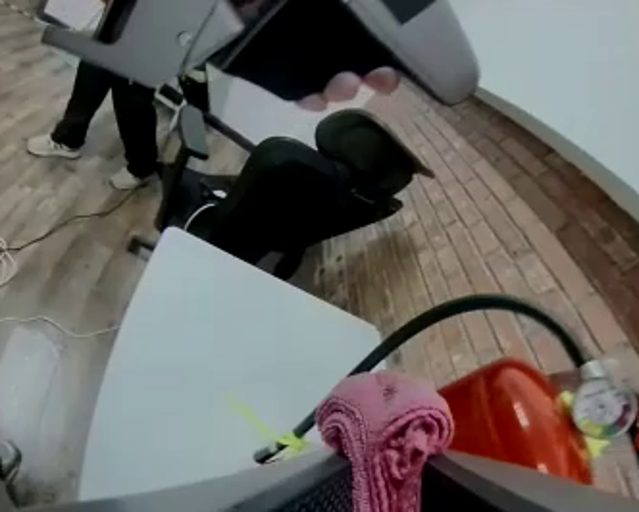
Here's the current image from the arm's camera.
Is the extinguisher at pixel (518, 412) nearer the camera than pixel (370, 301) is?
yes
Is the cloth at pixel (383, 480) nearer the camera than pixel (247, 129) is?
yes
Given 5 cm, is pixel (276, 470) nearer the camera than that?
no
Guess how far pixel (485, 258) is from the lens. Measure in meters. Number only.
0.659
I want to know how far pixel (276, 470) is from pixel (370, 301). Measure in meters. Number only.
0.881
